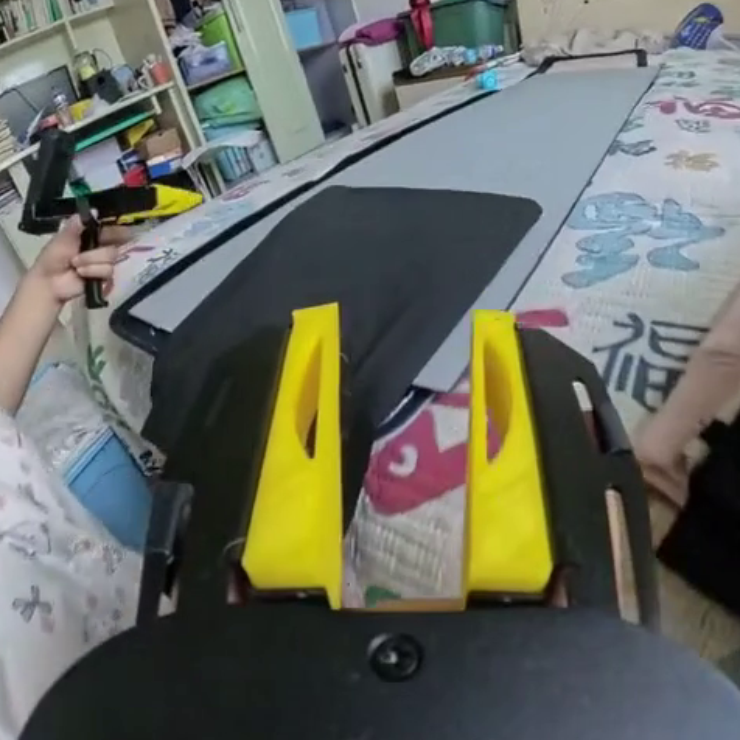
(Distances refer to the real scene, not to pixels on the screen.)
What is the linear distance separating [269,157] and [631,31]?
89.34 inches

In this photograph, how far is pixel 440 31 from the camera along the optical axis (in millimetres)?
1829

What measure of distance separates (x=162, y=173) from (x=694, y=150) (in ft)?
8.587

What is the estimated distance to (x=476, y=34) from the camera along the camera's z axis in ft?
5.690

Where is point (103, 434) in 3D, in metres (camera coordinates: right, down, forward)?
(-0.507, 0.131, 0.756)

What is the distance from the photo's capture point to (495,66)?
1.585 meters

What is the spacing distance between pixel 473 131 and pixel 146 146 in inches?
89.43

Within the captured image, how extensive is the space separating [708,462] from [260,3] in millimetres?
3168

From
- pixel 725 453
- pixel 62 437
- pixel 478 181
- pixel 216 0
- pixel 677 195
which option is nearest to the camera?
pixel 725 453

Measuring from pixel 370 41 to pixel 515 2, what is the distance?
83.4 centimetres

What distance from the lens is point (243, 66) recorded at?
227.8cm

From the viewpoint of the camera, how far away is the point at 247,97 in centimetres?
239.6

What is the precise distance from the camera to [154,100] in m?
2.094

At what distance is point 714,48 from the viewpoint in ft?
3.758

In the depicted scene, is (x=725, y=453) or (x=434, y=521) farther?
(x=434, y=521)

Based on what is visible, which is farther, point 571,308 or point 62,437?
point 62,437

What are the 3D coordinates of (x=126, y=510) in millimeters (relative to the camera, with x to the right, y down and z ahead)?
(-501, 296, 817)

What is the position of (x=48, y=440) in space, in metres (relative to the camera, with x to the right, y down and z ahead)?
(-0.664, 0.160, 0.779)

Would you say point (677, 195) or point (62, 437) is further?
point (62, 437)

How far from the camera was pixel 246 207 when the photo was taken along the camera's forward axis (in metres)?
0.790

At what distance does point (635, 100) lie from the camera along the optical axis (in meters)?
0.680

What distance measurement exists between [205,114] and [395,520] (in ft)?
9.242

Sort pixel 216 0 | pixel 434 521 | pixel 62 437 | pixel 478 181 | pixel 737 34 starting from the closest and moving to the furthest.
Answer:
pixel 434 521 < pixel 478 181 < pixel 62 437 < pixel 737 34 < pixel 216 0
